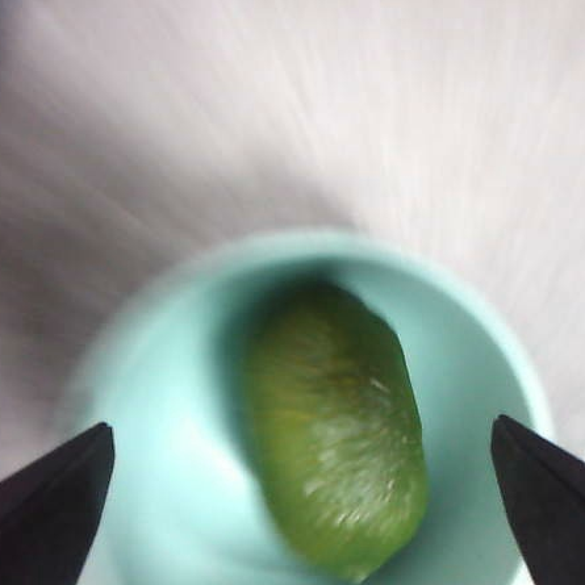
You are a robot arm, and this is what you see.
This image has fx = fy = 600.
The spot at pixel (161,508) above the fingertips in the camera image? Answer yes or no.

No.

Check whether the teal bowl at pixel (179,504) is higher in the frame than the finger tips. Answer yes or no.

No.

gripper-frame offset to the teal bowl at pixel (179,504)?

It's 42 mm to the left, 61 mm down and 52 mm forward in the gripper's frame.

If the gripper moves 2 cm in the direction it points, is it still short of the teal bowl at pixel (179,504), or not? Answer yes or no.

Yes.

